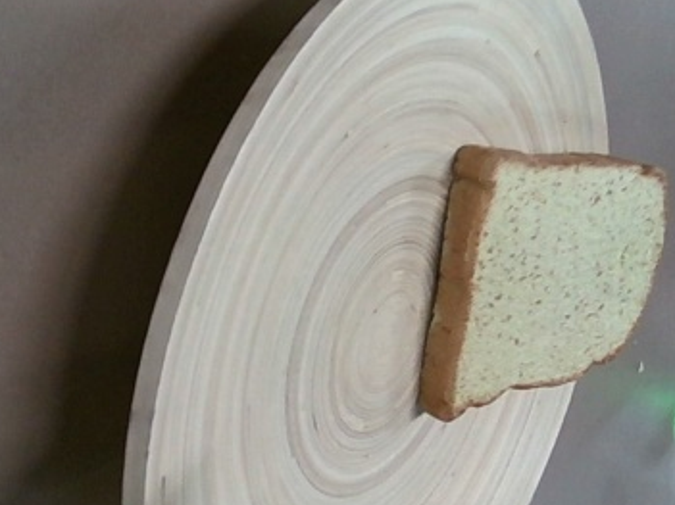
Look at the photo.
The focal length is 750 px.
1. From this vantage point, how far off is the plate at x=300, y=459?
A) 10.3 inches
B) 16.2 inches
A
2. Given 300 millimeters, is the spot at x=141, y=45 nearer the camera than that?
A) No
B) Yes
B
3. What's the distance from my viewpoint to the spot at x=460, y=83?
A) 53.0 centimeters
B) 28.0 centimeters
B
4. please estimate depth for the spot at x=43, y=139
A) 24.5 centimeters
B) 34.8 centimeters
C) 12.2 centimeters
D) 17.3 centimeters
D
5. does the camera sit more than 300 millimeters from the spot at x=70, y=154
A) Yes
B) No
B
